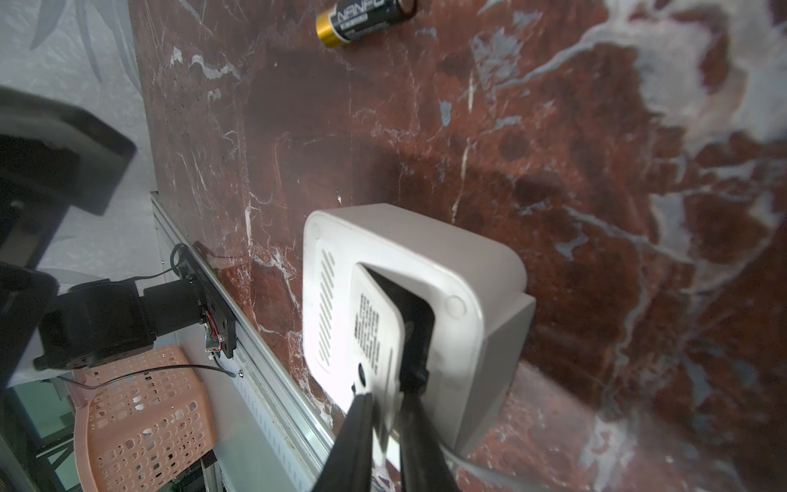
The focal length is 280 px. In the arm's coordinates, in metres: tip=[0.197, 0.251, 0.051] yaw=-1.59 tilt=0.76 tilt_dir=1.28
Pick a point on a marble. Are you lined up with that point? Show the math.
Marble: pixel (580, 128)
Where the gripper would land if lowered straight down: (386, 405)
Offset right in the picture ~ 0.034 m
Offset up in the picture ~ 0.085 m
Picture right, in the arm's axes = (cos(yaw), sin(yaw)) = (cos(-1.59), sin(-1.59)) = (-0.019, -1.000)
Picture up, in the arm's axes = (-sin(yaw), cos(yaw)) = (1.000, -0.019)
Move = offset right * picture right + offset up * picture up = 0.034 * (-0.019, -1.000) + 0.085 * (1.000, -0.019) = (0.084, -0.036) m
New position = tip + move = (0.197, 0.251) + (0.084, -0.036) = (0.281, 0.215) m
Distance to move = sqrt(0.084**2 + (-0.036)**2) = 0.091 m
Lined up (within 0.02 m)? 0.091 >= 0.02, so no
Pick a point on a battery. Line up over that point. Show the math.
Battery: pixel (356, 17)
Where the gripper would land if lowered straight down: (386, 405)
Offset right in the picture ~ -0.047 m
Offset up in the picture ~ 0.128 m
Picture right, in the arm's axes = (cos(yaw), sin(yaw)) = (cos(-1.59), sin(-1.59)) = (-0.019, -1.000)
Picture up, in the arm's axes = (-sin(yaw), cos(yaw)) = (1.000, -0.019)
Move = offset right * picture right + offset up * picture up = -0.047 * (-0.019, -1.000) + 0.128 * (1.000, -0.019) = (0.129, 0.045) m
New position = tip + move = (0.197, 0.251) + (0.129, 0.045) = (0.326, 0.296) m
Distance to move = sqrt(0.129**2 + 0.045**2) = 0.137 m
Lined up to begin with (within 0.02 m)? 0.137 >= 0.02, so no
